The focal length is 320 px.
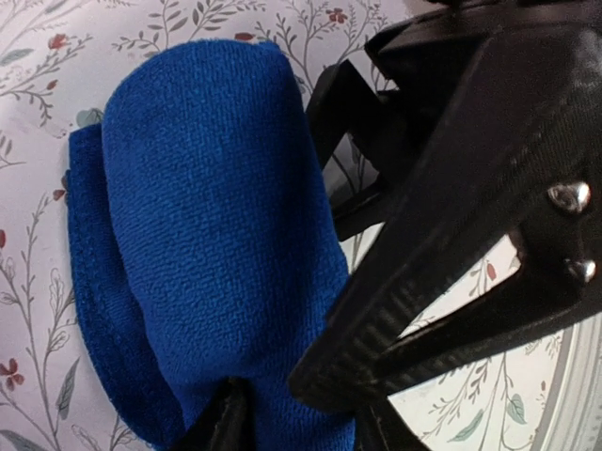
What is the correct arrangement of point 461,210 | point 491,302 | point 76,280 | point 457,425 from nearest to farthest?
point 461,210 → point 491,302 → point 76,280 → point 457,425

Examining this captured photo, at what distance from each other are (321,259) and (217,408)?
0.150 feet

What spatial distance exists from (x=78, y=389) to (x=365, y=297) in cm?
12.1

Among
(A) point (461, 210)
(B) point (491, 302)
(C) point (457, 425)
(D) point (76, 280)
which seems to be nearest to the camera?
(A) point (461, 210)

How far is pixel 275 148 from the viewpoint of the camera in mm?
76

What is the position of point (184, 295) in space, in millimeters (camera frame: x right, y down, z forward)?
(-27, 17, 71)

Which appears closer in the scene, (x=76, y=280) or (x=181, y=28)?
(x=76, y=280)

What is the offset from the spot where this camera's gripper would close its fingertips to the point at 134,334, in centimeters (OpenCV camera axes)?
(-6.0, -1.0, 0.8)

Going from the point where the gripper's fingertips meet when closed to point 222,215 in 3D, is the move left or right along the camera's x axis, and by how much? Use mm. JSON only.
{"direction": "left", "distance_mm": 18}

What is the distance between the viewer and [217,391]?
7.8cm

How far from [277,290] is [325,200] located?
0.03 m

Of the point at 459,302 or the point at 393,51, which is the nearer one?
the point at 393,51

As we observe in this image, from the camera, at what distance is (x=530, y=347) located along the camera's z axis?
15.8 cm

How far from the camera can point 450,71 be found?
63mm

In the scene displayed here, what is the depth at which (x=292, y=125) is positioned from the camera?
79 mm

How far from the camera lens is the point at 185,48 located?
7.1 centimetres

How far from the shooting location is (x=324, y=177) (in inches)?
5.52

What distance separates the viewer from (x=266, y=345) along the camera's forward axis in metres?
0.07

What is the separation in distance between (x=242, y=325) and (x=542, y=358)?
0.691 ft

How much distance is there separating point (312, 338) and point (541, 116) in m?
0.07

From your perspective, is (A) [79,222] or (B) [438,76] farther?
(A) [79,222]

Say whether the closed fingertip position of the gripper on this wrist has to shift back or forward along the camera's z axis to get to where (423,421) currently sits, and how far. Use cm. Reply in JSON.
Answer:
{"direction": "forward", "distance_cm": 3.6}

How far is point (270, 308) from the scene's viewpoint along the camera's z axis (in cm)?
7.1

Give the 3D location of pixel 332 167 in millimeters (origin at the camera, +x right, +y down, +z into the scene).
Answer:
(15, -24, 142)

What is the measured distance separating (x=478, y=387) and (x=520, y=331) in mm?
123

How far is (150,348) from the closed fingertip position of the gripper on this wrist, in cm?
5.6

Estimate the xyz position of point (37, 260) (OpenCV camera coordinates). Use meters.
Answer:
(-0.106, 0.016, 0.099)
